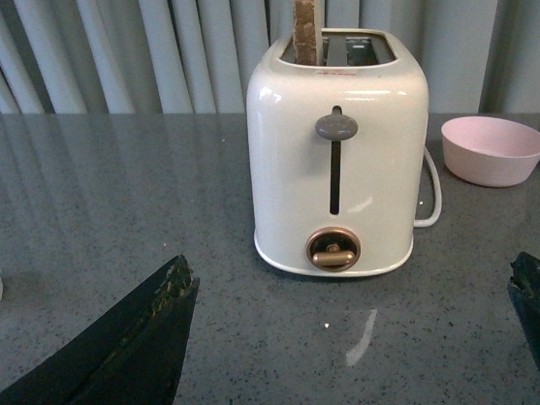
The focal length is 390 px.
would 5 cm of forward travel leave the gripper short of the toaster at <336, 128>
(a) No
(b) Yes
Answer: (b) Yes
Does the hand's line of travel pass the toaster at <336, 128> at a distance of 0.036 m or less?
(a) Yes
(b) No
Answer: (a) Yes
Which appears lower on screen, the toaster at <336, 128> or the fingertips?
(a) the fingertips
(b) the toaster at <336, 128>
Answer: (a) the fingertips
